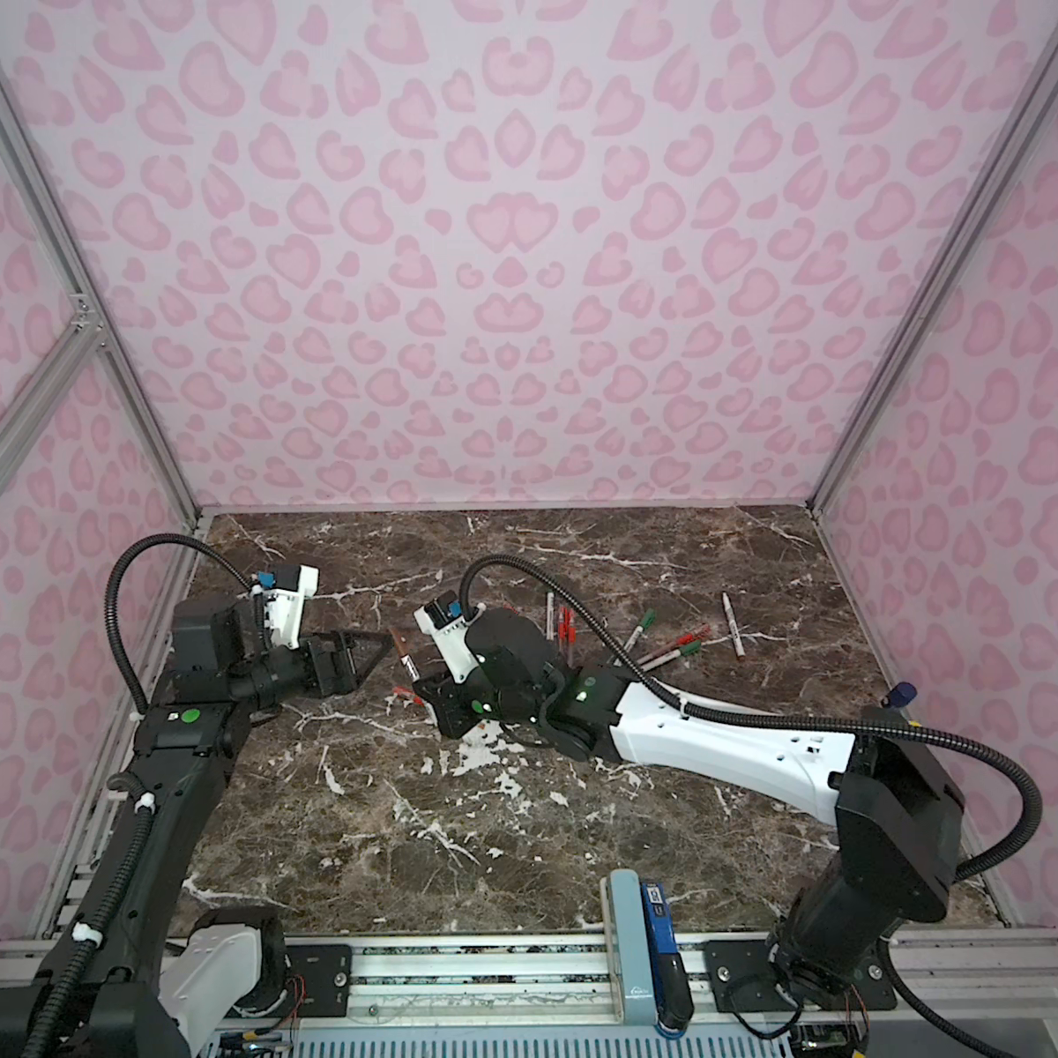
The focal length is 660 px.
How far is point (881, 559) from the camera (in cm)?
110.5
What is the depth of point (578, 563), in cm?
115.0
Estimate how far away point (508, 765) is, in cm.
91.6
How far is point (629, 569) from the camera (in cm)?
113.8
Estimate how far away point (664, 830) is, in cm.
85.8
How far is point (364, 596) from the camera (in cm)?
110.5
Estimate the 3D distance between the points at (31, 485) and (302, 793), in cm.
53.6
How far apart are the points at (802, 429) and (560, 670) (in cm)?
78.8
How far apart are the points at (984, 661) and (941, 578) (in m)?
0.133
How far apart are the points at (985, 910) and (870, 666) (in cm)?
33.9
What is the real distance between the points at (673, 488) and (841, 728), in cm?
81.6
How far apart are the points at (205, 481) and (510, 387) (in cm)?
58.6
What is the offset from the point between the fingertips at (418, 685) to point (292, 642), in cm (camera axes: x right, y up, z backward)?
-12.3, 6.5, 10.9
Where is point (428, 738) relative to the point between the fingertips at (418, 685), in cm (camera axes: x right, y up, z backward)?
0.3, -10.3, -14.7
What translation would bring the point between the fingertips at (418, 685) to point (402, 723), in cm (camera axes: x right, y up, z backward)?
-3.6, -8.5, -16.1
